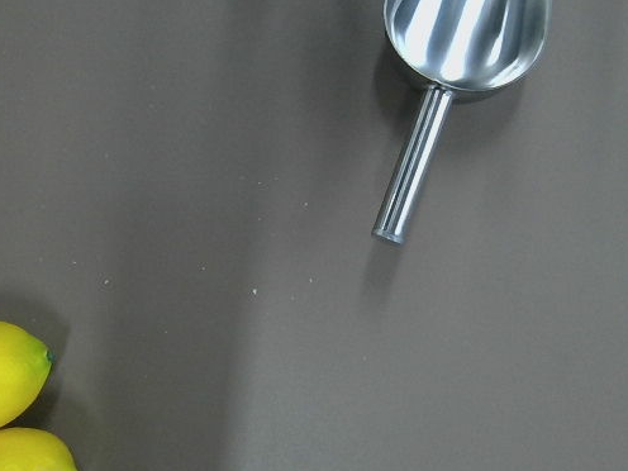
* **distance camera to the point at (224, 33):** 15.2 inches
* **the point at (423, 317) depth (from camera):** 14.9 inches
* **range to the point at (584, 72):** 15.0 inches
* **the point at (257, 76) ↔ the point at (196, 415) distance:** 8.9 inches
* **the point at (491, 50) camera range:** 13.8 inches
